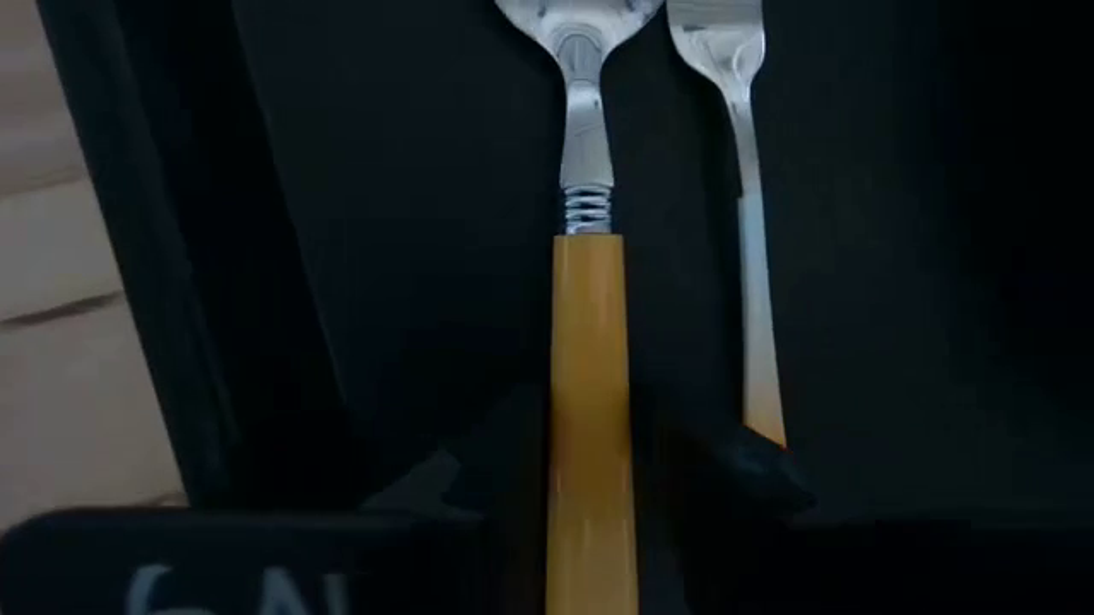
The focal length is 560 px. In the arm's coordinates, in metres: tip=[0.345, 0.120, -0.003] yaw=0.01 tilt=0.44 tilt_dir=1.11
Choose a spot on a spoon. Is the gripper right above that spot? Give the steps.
Spoon: at (588, 426)
Where the gripper would land: (601, 409)
Offset right in the image ≈ -0.005 m
Offset up in the image ≈ -0.001 m
Image right, in the arm's axes = (cos(yaw), sin(yaw)) = (cos(0.01), sin(0.01)) = (1.000, 0.010)
Image up, in the arm's axes = (-sin(yaw), cos(yaw)) = (-0.010, 1.000)
Move = offset right × image right + offset up × image up = -0.005 × (1.000, 0.010) + (-0.001) × (-0.010, 1.000) = (-0.005, -0.001) m
Target = tip + move = (0.345, 0.120) + (-0.005, -0.001) = (0.340, 0.119) m
Distance to move = √((-0.005)² + (-0.001)²) = 0.005 m
Lined up (within 0.02 m)? 0.005 < 0.02, so yes
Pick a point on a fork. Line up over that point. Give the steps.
Fork: at (756, 240)
Where the gripper would land: (601, 409)
Offset right in the image ≈ 0.027 m
Offset up in the image ≈ 0.033 m
Image right, in the arm's axes = (cos(yaw), sin(yaw)) = (cos(0.01), sin(0.01)) = (1.000, 0.010)
Image up, in the arm's axes = (-sin(yaw), cos(yaw)) = (-0.010, 1.000)
Move = offset right × image right + offset up × image up = 0.027 × (1.000, 0.010) + 0.033 × (-0.010, 1.000) = (0.027, 0.033) m
Target = tip + move = (0.345, 0.120) + (0.027, 0.033) = (0.372, 0.153) m
Distance to move = √(0.027² + 0.033²) = 0.043 m
Lined up before the move (within 0.02 m)? 0.043 ≥ 0.02, so no
